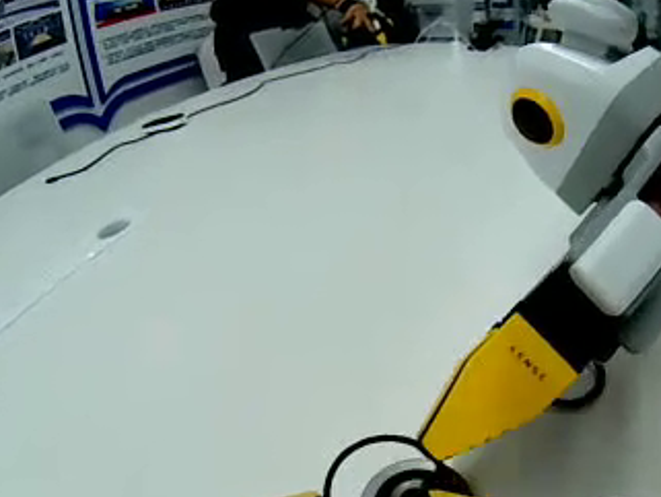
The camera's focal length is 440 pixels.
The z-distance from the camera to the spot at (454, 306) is 10 inches.
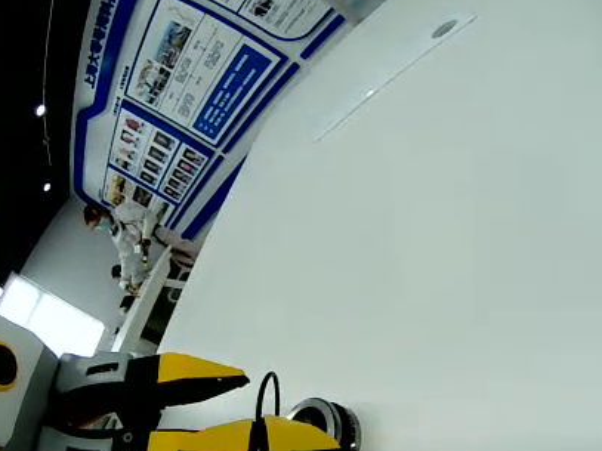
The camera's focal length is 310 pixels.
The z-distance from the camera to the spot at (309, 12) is 67 inches.
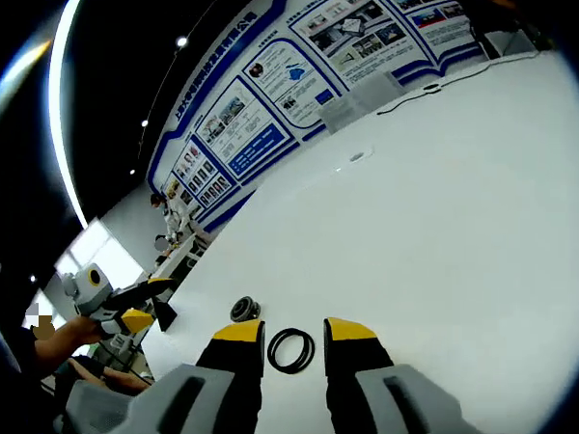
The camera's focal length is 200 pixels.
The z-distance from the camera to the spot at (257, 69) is 71 inches.
